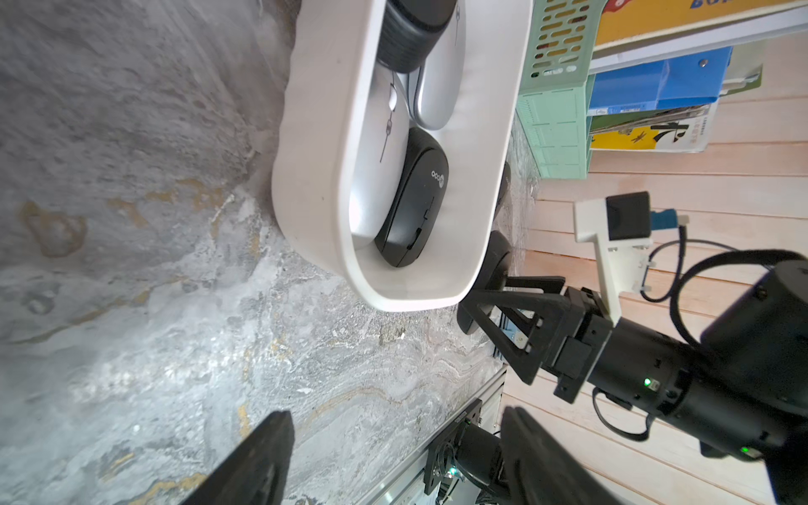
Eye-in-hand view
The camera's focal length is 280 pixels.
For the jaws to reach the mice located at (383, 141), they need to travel 1 centimeter to the left, 7 centimeters up and 11 centimeters forward.
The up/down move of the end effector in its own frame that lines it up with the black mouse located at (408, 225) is 2 centimeters up.
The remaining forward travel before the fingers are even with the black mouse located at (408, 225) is 12 centimeters.
